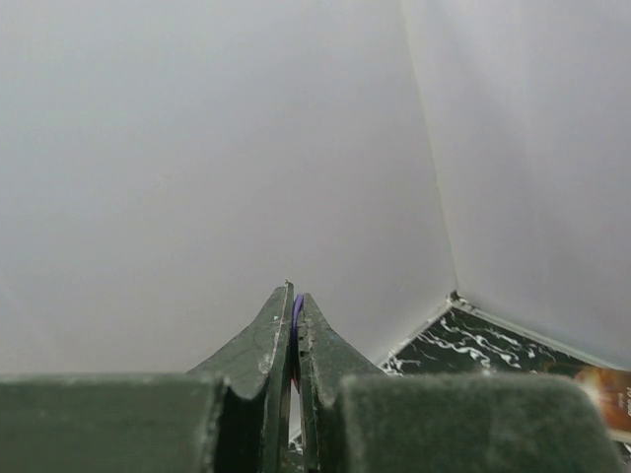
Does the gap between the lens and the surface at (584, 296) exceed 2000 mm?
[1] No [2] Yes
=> 1
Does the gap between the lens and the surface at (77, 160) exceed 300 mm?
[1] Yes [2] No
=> 1
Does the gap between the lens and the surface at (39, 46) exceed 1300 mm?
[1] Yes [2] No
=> 2
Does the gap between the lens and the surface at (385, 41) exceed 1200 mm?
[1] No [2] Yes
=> 1
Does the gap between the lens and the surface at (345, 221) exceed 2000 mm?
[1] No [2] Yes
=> 1
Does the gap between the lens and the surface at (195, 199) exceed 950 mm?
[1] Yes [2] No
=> 2
